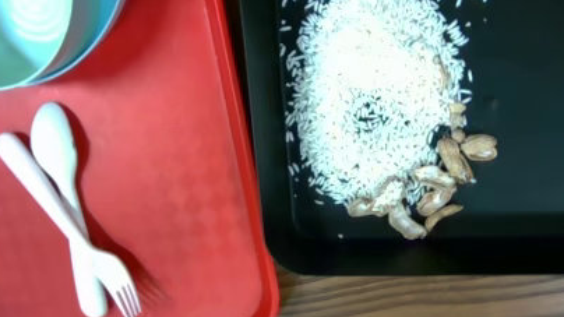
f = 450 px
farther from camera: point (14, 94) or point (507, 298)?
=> Point (14, 94).
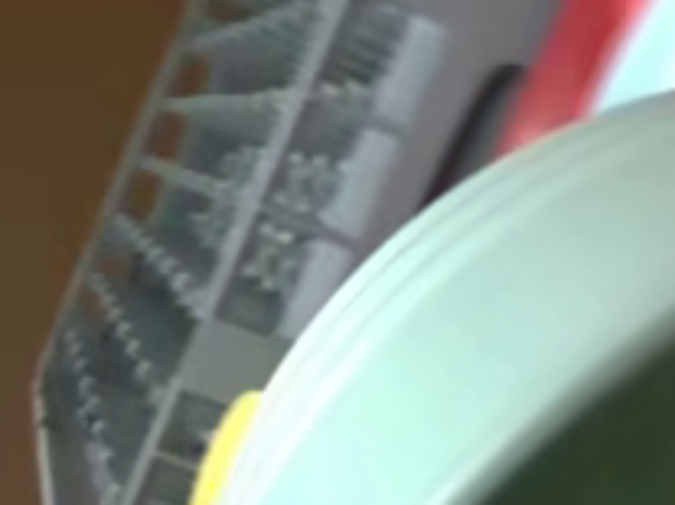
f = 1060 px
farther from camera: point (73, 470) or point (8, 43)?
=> Point (8, 43).
